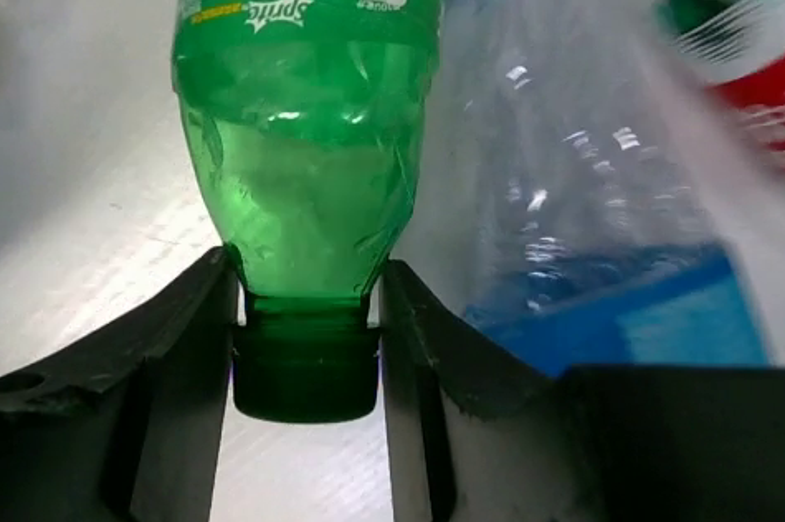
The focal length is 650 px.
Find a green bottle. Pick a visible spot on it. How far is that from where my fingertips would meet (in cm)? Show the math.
Where the fingertips would meet: pixel (307, 270), depth ≈ 14.9 cm
Green bottle: pixel (309, 93), depth ≈ 12.3 cm
Forward = object depth − fingertip depth = 12.3 − 14.9 = -2.6 cm
Right of the fingertips ≈ 0.2 cm
Down from the fingertips ≈ -3.6 cm
Total distance = √(forward² + right² + down²) = √((-2.6)² + 0.2² + (-3.6)²) = 4.4 cm
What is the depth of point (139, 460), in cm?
7.7
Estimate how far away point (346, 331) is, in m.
0.13
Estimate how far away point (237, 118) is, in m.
0.13
